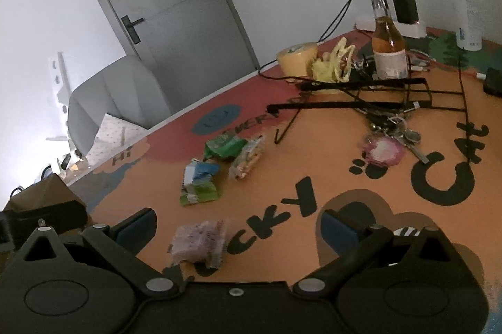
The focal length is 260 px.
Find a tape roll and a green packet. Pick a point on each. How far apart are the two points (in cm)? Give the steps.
Tape roll: at (295, 59), depth ≈ 42.3 cm
Green packet: at (228, 145), depth ≈ 31.1 cm
Difference in the image plane ≈ 18.8 cm
Depth difference = 42.3 - 31.1 = 11.2 cm
Total distance = √(difference in the image plane² + depth difference²) = √(18.8² + 11.2²) = 21.9 cm
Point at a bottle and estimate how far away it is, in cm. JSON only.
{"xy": [388, 42], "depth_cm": 29.1}
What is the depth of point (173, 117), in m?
0.560
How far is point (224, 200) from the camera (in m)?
0.282
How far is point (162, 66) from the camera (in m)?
1.822
